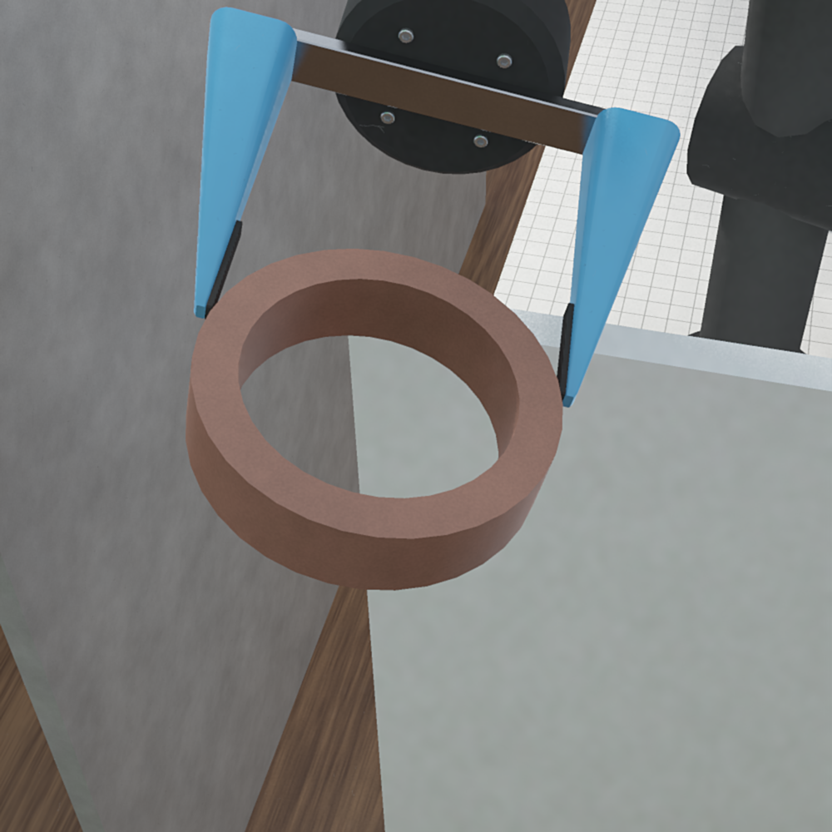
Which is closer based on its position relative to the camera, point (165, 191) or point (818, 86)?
point (818, 86)

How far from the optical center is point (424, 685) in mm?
771

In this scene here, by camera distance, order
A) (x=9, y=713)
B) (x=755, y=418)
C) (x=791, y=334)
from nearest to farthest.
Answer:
1. (x=755, y=418)
2. (x=791, y=334)
3. (x=9, y=713)

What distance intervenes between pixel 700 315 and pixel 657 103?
256 mm

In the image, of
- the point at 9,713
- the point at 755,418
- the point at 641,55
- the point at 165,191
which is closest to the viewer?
the point at 755,418

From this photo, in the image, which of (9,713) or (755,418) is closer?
(755,418)

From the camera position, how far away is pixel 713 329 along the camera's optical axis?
75.2cm

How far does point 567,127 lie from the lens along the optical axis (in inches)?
18.24

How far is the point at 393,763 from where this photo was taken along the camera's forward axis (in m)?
0.84

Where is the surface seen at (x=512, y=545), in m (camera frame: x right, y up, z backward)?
(0.047, -0.064, -0.663)

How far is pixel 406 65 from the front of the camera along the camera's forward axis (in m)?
0.46

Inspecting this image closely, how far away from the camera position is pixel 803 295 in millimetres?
722

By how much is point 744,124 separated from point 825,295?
27.6 cm

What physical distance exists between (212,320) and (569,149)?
6.58 inches

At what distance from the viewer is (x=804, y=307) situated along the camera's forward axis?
2.396 feet

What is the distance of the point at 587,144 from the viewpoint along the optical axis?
0.46 metres

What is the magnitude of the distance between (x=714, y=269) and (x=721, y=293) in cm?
1.3

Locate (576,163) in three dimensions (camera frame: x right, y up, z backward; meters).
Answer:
(0.121, 0.189, -1.010)

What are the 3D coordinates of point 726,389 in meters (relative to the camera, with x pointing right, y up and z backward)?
(0.128, 0.011, -0.557)

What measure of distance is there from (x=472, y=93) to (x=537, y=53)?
0.03 metres

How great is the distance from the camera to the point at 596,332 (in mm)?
397

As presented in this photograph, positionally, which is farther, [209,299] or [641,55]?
[641,55]

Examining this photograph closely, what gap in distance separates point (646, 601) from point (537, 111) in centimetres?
29.3
